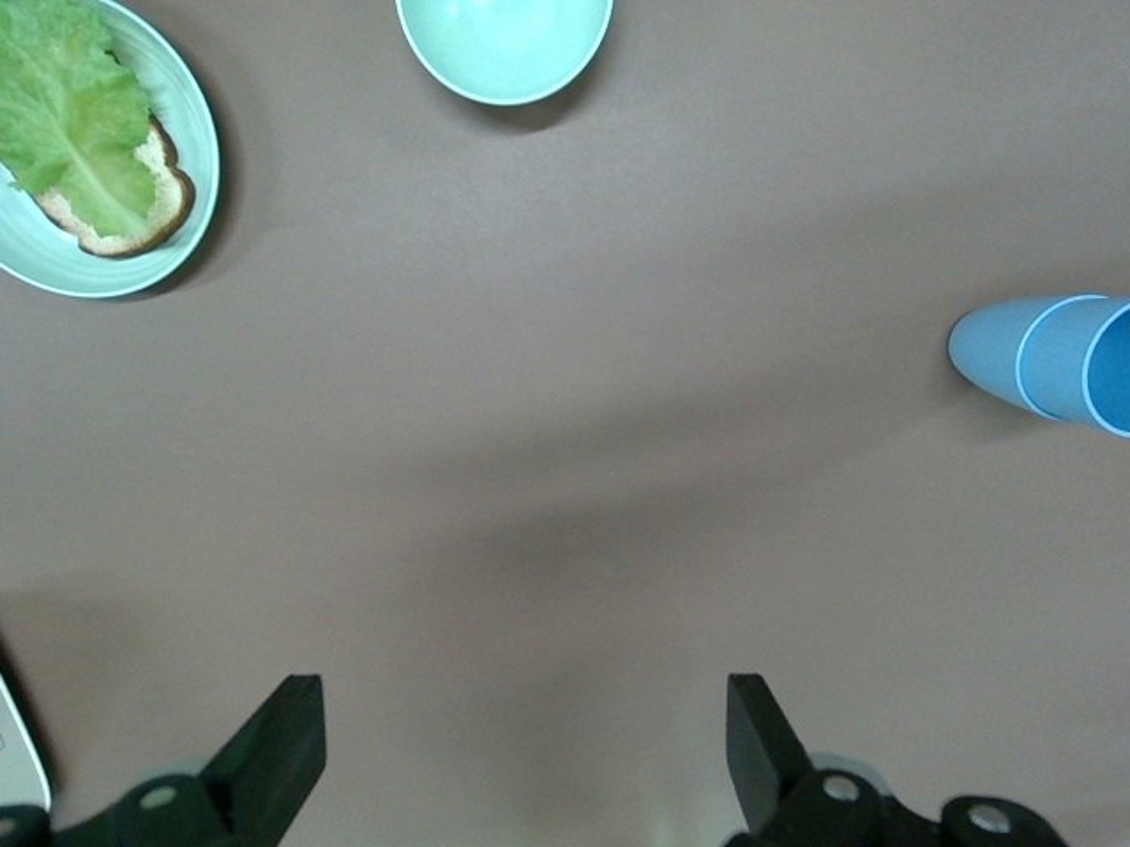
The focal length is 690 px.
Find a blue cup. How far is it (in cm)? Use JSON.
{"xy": [1077, 352], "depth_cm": 37.7}
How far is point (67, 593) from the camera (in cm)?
55.9
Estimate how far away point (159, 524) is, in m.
0.546
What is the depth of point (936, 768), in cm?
59.9
